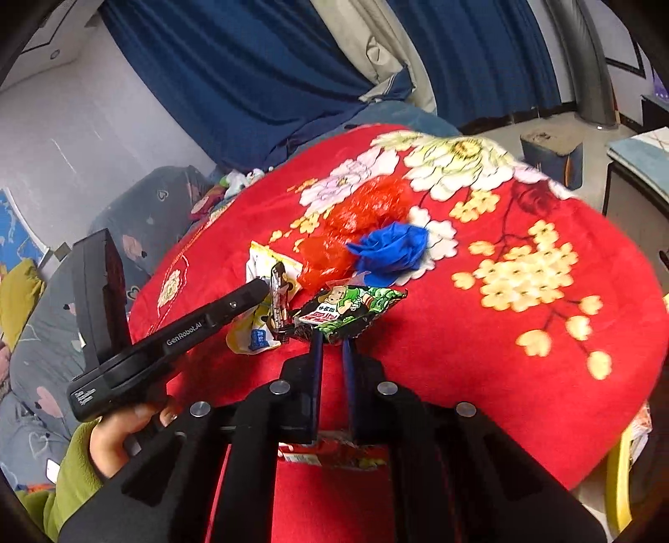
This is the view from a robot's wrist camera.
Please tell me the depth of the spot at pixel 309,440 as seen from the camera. approx. 6.7 centimetres
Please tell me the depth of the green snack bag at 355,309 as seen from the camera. approx. 14.5 centimetres
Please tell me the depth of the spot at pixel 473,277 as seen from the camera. approx. 16.8 centimetres
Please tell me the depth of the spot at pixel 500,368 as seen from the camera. approx. 11.4 centimetres
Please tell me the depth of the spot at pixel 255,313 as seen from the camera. approx. 21.7 centimetres
